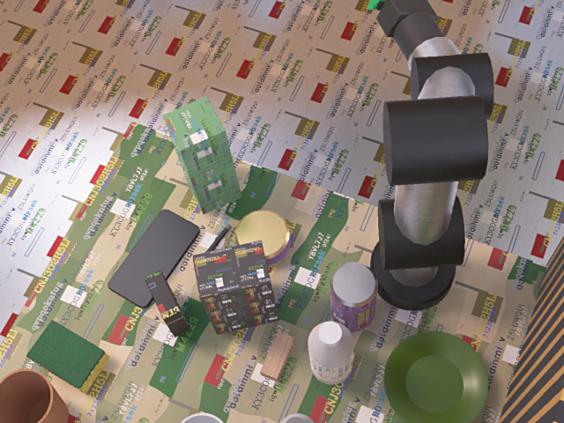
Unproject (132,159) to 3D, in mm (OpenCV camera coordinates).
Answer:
(-252, -89, 1357)

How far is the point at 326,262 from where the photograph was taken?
1251 millimetres

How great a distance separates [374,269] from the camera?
47.39 inches

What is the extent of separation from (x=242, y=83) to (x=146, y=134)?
1080 mm

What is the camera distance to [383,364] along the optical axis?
117.5 centimetres

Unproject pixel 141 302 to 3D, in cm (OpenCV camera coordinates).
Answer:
(-21.6, 14.0, 123.4)

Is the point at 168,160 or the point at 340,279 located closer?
the point at 340,279

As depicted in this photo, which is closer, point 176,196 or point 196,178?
point 196,178

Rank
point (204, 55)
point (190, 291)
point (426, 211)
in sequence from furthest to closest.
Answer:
point (204, 55)
point (190, 291)
point (426, 211)

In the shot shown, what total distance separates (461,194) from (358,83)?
46.4 cm

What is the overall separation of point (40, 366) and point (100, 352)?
0.312 ft

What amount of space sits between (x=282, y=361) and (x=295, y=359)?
0.028 metres

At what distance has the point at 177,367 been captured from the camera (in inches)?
47.02

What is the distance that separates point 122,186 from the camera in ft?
4.381

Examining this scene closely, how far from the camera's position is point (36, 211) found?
227.6 cm

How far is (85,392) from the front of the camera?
1182 mm

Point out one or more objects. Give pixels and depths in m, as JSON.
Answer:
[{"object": "can", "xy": [266, 231], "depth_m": 1.243}, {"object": "phone", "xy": [153, 256], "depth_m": 1.266}]

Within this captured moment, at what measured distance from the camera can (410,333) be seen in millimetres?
1193
